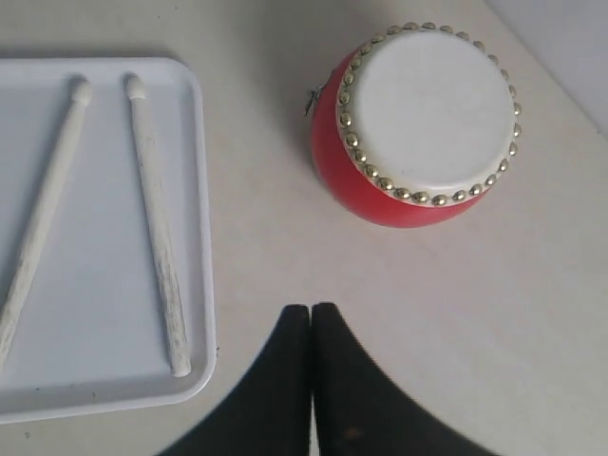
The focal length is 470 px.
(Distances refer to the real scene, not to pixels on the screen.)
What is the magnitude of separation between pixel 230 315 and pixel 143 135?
155 millimetres

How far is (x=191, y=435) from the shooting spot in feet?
0.22

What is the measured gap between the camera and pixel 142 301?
1.145ft

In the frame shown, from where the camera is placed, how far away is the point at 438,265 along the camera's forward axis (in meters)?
0.39

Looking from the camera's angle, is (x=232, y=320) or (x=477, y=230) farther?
(x=477, y=230)

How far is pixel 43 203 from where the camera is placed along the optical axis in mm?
348

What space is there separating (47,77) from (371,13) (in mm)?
275

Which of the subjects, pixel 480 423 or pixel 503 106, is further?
pixel 480 423

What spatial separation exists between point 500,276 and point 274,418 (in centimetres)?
37.2

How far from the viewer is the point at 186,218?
1.191 feet

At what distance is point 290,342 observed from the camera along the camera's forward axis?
95 mm

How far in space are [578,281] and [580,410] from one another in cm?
10.6

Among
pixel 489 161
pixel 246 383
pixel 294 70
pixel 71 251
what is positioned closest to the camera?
pixel 246 383

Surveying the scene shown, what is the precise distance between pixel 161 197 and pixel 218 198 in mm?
43

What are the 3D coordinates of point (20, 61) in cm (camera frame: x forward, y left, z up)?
(35.8, 21.4, 11.2)

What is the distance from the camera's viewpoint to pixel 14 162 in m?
0.35

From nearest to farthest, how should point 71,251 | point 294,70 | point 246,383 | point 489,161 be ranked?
point 246,383 → point 489,161 → point 71,251 → point 294,70

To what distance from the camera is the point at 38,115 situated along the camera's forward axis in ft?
1.18

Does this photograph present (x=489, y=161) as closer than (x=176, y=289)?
Yes

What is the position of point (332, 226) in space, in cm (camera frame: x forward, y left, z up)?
(38.3, -2.4, -1.4)

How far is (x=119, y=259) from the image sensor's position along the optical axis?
351 millimetres

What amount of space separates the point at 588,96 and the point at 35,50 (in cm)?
47.3

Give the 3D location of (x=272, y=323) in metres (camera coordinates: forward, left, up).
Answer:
(0.363, 0.023, -0.088)
